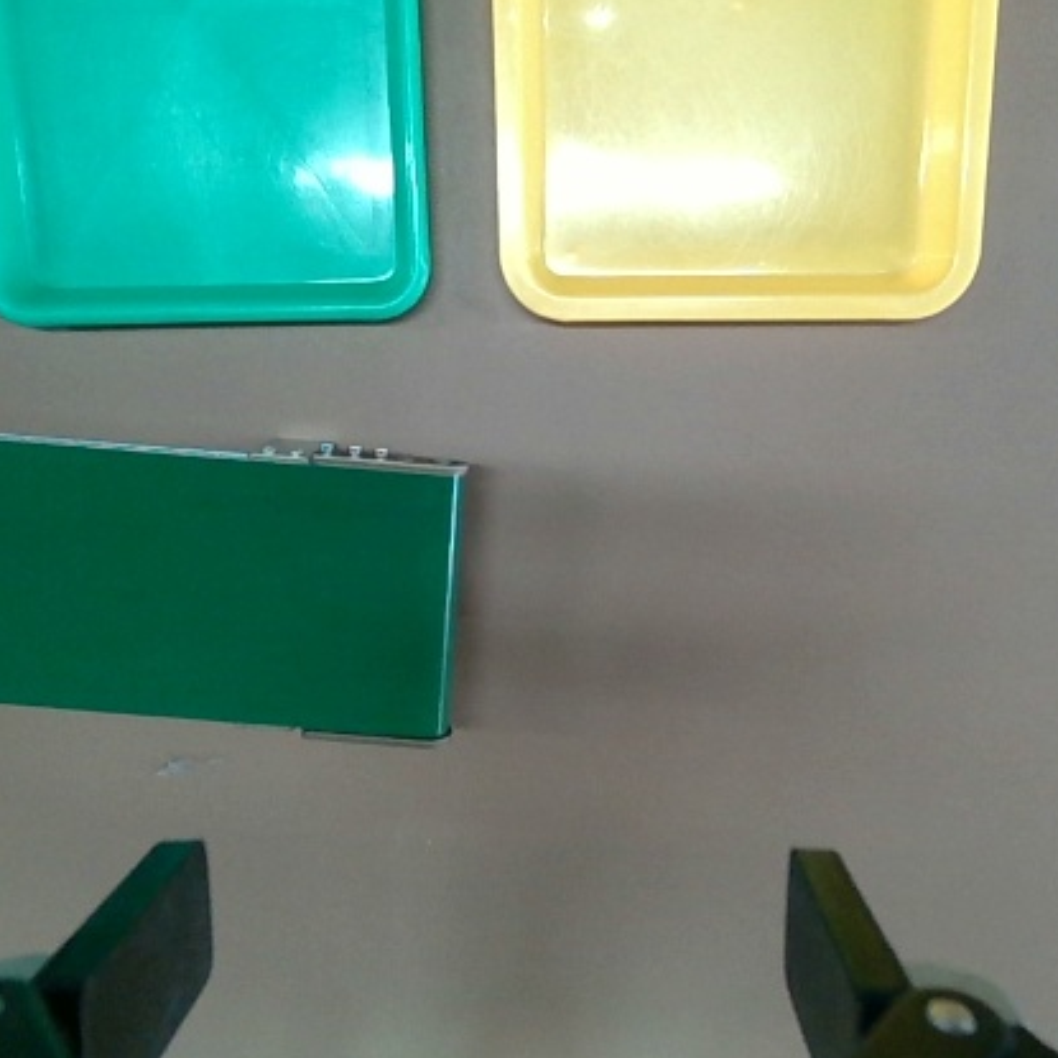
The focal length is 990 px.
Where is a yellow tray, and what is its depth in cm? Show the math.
Pixel: (745, 82)
Edges: (498, 109), (990, 109)
Size in the image = 990 - 498 = 492 px
Physical size ≈ 26.5 cm
Distance from the camera = focal length × physical size / size in the image = 990 × 26.5 / 492 = 53.3 cm
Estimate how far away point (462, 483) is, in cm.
53.3
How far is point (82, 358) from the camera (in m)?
0.575
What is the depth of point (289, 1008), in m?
0.664
